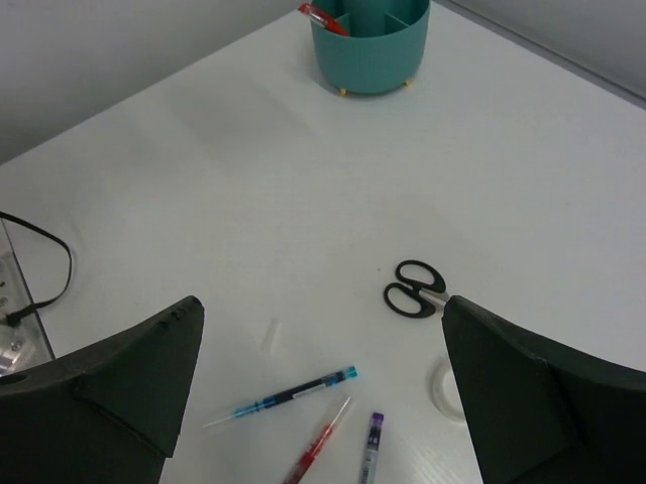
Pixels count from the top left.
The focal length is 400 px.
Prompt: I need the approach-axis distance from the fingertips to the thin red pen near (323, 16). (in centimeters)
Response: 42.2 cm

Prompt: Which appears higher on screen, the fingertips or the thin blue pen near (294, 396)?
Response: the fingertips

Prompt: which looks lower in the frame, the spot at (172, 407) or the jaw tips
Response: the spot at (172, 407)

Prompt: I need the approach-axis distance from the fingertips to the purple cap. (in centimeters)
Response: 1.1 cm

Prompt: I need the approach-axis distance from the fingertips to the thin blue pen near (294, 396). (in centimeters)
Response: 4.8 cm

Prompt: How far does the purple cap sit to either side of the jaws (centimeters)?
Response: right by 3.8 cm

